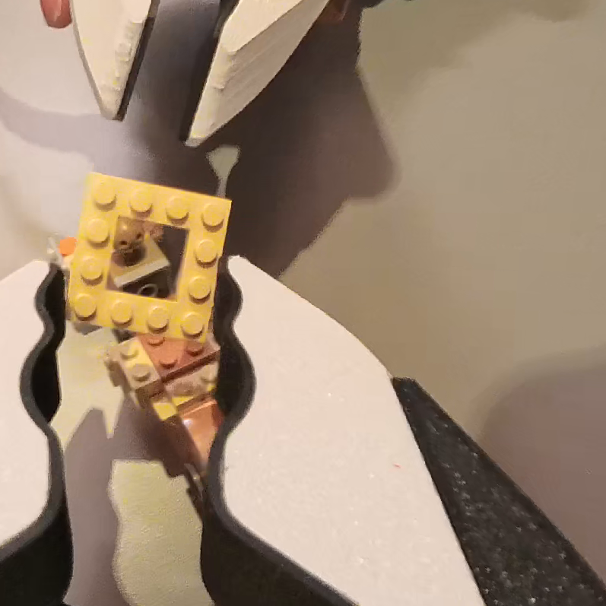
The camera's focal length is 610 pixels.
Between the spot at pixel column 594, row 230 and the square yellow studded frame plate near column 148, row 268, the greater distance from the camera belongs to the spot at pixel column 594, row 230.
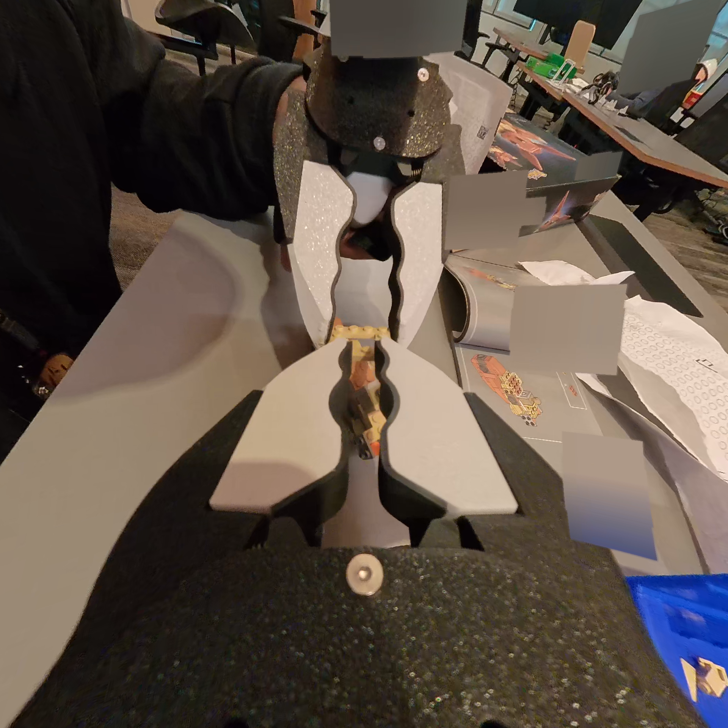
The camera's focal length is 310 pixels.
Between the set box near column 551, row 158 and the spot at pixel column 583, row 38, the greater distance from the camera belongs to the spot at pixel column 583, row 38.
